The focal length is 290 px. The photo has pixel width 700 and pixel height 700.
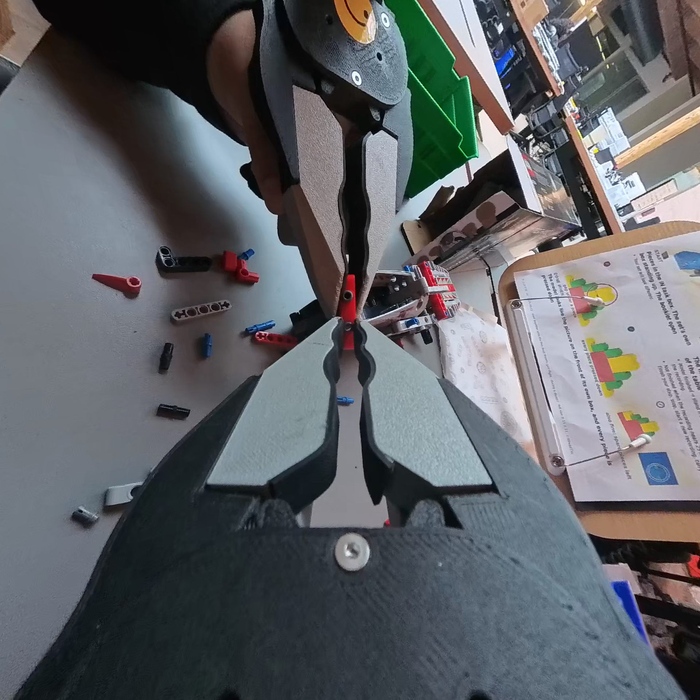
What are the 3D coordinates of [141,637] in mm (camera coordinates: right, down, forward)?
(-29, 40, 41)

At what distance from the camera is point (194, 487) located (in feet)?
0.207

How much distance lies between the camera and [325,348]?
0.361ft

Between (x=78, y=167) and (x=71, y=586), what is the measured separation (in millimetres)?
225

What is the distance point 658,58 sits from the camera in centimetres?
488.0

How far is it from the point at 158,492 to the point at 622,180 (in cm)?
525.1

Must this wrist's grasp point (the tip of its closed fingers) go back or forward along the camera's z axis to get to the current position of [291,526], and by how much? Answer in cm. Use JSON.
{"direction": "back", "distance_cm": 9.6}

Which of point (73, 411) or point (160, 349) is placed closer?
point (73, 411)

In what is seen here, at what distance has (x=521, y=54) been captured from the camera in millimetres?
2507

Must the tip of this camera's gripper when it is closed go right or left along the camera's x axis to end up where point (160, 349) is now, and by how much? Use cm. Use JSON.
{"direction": "left", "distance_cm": 11.4}

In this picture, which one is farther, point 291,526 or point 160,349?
point 160,349

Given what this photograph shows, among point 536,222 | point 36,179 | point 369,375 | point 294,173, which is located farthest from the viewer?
point 536,222

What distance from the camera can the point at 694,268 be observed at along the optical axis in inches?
13.07

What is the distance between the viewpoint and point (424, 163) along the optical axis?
15.22 inches

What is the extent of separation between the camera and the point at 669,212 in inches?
119.81

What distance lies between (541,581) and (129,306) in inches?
8.47

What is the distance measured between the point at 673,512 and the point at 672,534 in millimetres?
21

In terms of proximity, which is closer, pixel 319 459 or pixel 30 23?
pixel 319 459

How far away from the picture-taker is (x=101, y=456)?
0.486ft

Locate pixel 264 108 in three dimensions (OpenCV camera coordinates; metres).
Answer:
(-0.036, -0.101, 0.123)

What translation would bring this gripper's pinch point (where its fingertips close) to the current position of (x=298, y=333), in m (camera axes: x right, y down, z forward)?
(-0.038, 0.001, 0.068)

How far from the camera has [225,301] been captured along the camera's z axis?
20.9cm

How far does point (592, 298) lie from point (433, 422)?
0.393 m

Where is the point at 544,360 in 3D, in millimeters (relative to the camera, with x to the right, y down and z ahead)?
(237, 12, 358)

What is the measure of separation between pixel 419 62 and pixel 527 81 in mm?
3350

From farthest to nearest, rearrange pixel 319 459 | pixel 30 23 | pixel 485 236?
pixel 30 23 > pixel 485 236 > pixel 319 459

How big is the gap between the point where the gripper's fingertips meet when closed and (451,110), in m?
0.489
